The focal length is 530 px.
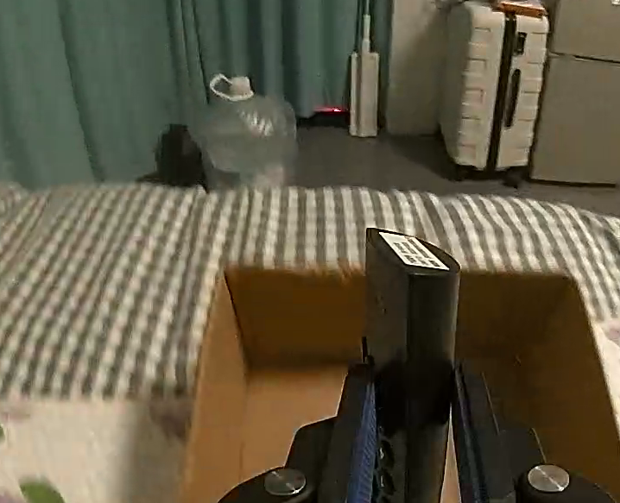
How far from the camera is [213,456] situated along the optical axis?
27.1 cm

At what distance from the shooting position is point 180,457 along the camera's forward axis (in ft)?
1.135

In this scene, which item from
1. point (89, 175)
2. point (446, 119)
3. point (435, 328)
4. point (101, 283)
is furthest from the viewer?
point (446, 119)

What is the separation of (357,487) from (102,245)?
46.8 cm

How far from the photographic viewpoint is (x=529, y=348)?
1.154ft

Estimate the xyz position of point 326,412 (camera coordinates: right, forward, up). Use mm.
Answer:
(9, 360, -112)

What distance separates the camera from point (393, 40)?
6.582 ft

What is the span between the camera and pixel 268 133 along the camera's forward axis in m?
1.600

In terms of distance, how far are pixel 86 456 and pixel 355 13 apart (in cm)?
201.0

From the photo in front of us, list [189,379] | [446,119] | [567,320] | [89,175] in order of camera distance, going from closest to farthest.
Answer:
[567,320] < [189,379] < [89,175] < [446,119]

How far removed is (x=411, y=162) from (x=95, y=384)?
6.002 feet

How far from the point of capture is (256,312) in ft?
1.090

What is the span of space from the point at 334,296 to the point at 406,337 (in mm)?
217

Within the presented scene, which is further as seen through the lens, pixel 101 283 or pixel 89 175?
pixel 89 175

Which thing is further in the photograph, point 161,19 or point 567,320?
point 161,19

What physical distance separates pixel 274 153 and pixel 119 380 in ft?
4.393

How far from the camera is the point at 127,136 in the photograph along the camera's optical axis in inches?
70.54

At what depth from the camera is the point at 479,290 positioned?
316mm

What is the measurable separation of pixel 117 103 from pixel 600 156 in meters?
1.747

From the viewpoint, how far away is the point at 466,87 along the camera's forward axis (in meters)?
1.632

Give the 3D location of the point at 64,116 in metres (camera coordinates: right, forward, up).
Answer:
(-0.722, 1.387, 0.375)

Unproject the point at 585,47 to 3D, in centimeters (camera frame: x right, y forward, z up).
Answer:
(89.0, 149.7, 69.0)
